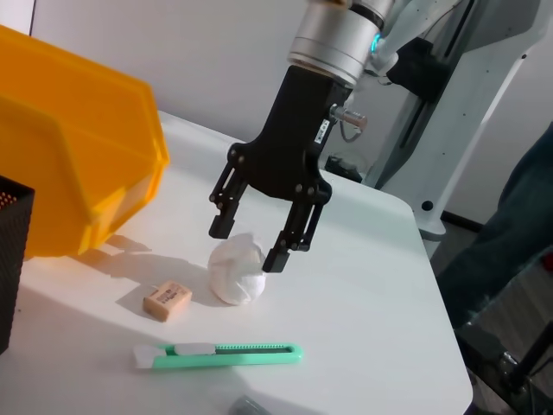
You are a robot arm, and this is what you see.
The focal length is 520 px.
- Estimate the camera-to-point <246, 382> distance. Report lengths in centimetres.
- approximately 35.4 centimeters
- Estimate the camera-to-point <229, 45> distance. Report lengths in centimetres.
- approximately 76.0 centimeters
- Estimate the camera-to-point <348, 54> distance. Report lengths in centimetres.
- approximately 35.8 centimeters
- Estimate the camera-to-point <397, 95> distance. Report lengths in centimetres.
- approximately 244.0 centimeters
